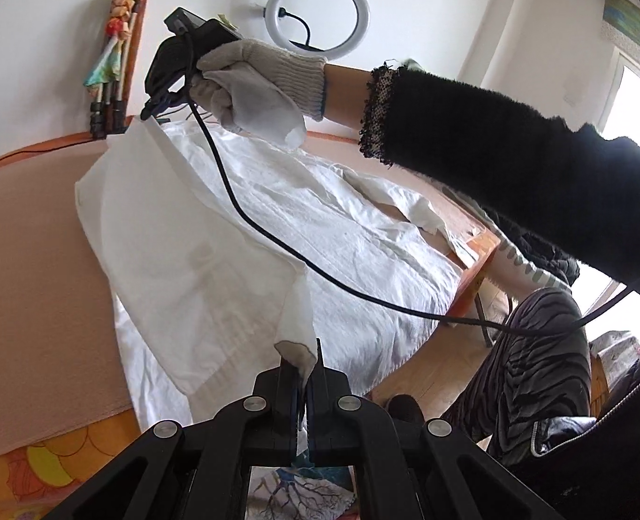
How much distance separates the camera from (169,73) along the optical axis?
23.3 centimetres

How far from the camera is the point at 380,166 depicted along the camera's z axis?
793mm

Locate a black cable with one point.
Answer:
(308,262)

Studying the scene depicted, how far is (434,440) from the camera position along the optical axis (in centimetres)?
5.7

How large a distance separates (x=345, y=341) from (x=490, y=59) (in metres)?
1.614

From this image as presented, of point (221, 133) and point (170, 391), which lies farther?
point (221, 133)

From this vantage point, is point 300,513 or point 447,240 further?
point 447,240

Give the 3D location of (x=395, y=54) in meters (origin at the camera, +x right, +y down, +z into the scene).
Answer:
(0.288, -0.758, 0.832)

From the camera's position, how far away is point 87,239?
0.732 ft

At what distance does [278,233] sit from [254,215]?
4.1 cm

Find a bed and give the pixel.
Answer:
[16,289]

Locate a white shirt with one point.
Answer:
(223, 260)

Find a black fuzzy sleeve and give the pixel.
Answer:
[517, 167]

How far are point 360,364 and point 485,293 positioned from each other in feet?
3.957

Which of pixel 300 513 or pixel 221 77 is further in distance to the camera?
pixel 300 513

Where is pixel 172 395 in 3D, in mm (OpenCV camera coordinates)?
(-94, 87, 153)

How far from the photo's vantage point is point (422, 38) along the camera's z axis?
840mm

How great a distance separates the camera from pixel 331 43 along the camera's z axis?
0.666 m

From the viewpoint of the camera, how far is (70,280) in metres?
0.185

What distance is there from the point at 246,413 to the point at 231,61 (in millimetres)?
282

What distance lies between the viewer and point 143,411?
0.135 m
